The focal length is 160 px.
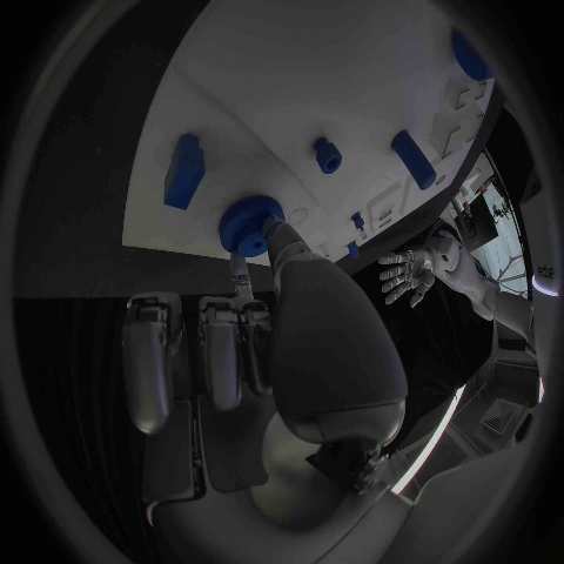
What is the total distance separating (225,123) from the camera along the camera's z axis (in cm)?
6.4

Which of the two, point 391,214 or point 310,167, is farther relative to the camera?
point 391,214

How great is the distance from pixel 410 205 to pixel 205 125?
33.0cm

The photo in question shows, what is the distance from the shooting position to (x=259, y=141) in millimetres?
80

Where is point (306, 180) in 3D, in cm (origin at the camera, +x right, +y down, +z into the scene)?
(2.0, -5.7, 10.1)

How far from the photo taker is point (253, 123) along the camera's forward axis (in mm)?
58

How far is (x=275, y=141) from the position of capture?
70mm

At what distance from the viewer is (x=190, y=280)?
0.192 meters

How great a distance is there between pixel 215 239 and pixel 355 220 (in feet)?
0.594

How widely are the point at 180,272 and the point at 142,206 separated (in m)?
0.098

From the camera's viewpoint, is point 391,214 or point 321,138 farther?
point 391,214

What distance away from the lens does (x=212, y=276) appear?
0.208m

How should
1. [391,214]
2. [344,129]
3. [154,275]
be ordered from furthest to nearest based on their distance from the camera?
1. [391,214]
2. [154,275]
3. [344,129]

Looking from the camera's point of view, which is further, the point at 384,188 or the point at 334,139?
the point at 384,188

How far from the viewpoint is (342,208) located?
17.5 cm

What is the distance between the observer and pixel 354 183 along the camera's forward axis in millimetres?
121

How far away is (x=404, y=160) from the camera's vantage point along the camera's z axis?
81mm

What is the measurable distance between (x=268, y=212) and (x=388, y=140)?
0.107 m

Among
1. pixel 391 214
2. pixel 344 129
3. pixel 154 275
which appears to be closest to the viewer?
pixel 344 129

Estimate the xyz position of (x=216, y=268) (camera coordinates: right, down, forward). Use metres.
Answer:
(-0.079, -0.013, 0.194)

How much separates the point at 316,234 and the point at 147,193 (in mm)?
193

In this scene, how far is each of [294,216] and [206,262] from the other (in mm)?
108

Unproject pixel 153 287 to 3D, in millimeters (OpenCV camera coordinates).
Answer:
(-160, 6, 165)
